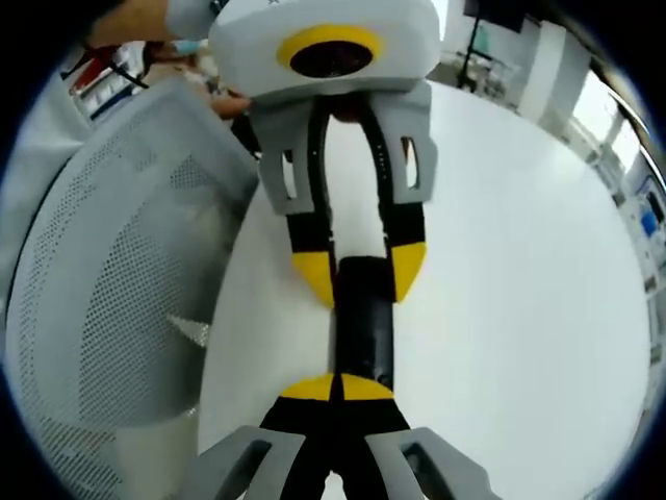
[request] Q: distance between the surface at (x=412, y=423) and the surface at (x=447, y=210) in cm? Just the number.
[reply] 18.9
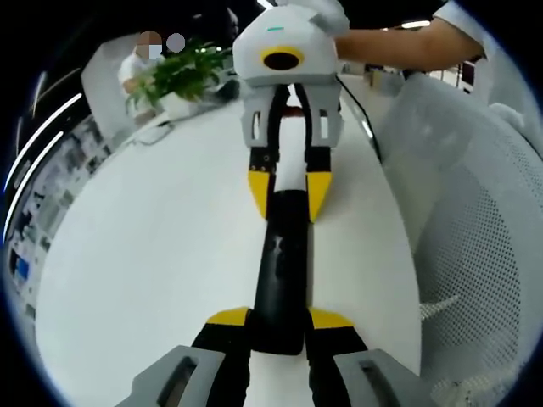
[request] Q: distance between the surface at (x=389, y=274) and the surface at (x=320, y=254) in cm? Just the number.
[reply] 6.6
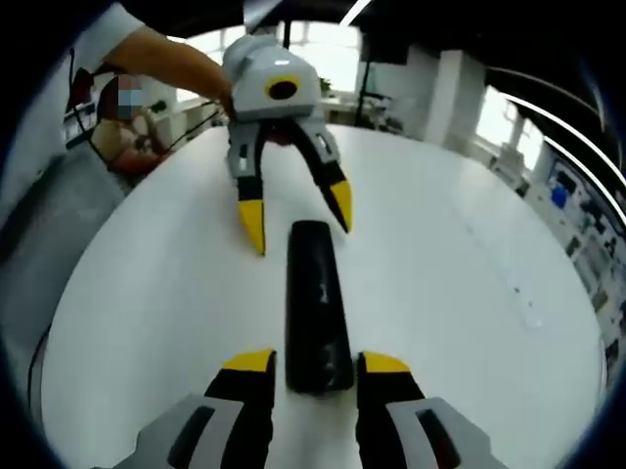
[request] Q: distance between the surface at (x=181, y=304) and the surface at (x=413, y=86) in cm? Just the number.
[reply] 444.1
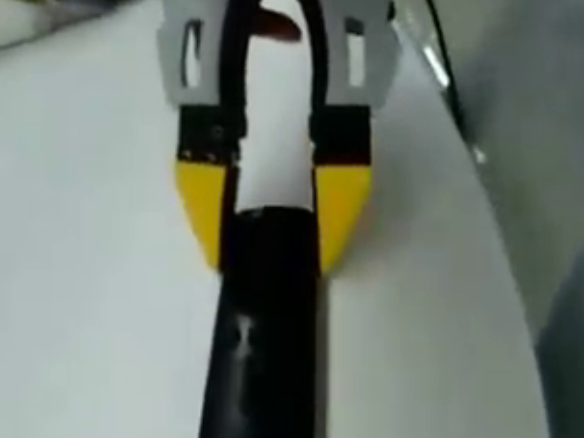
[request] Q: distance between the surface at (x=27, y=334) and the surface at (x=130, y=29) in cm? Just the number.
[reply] 43.6
